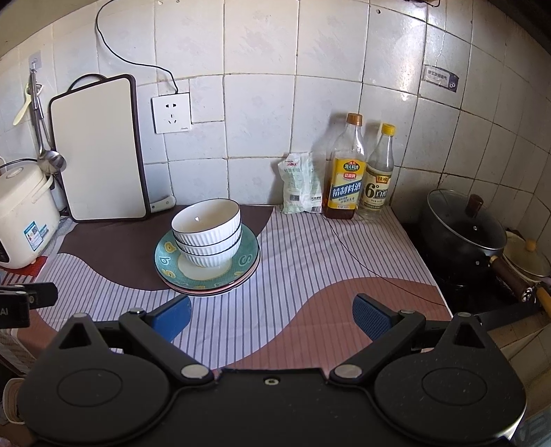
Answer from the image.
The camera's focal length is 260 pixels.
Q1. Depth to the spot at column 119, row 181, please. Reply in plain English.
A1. Approximately 54.8 centimeters.

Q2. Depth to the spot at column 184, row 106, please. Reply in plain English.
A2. Approximately 50.7 centimeters.

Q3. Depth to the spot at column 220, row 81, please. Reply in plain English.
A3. Approximately 48.6 centimeters.

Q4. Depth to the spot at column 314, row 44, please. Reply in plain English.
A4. Approximately 44.4 centimeters.

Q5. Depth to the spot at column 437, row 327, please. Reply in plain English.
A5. Approximately 7.8 centimeters.

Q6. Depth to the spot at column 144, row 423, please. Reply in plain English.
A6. Approximately 3.4 centimeters.

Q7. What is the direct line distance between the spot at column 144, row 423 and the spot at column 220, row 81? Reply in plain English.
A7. Somewhere around 57.5 centimeters.

